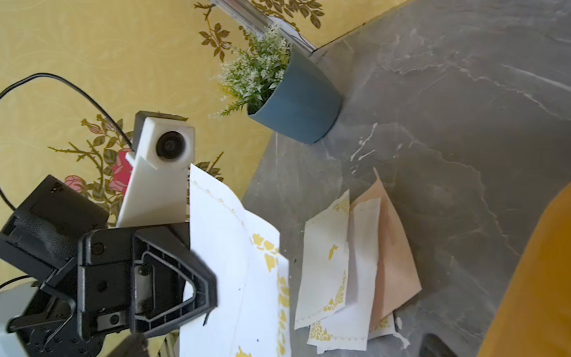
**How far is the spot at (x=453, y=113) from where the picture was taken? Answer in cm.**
35.5

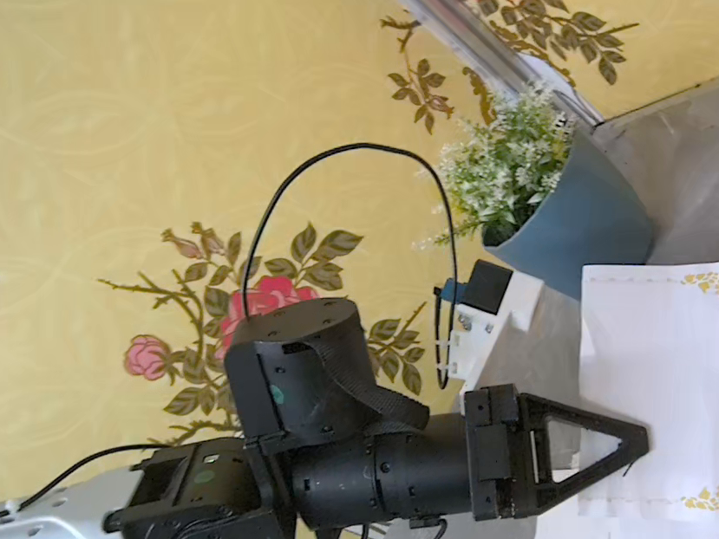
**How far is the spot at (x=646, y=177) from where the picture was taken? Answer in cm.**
58.3

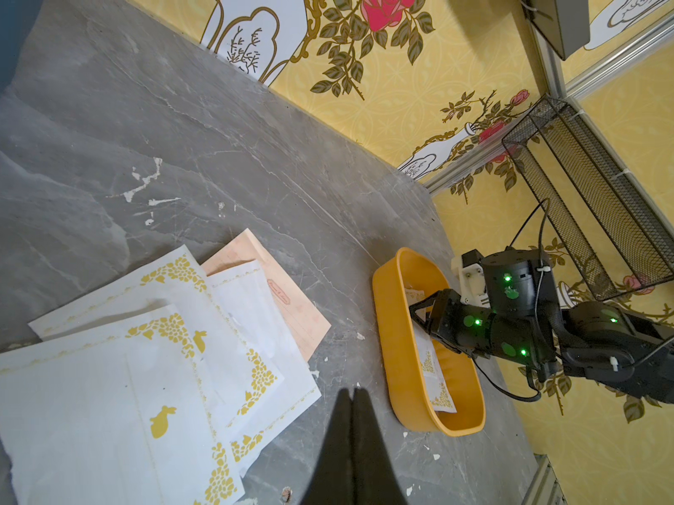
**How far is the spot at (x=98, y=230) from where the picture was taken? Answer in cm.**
22.7

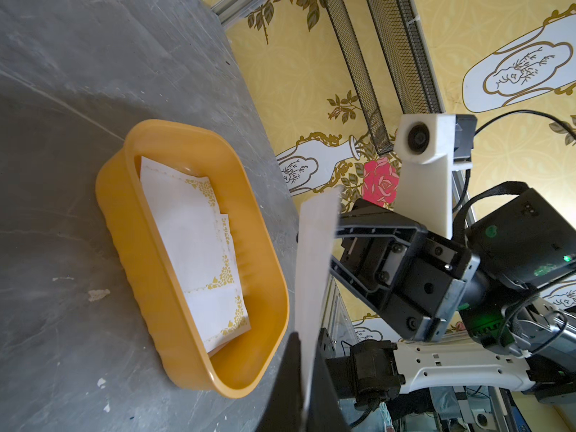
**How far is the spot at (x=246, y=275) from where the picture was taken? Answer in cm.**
34.1

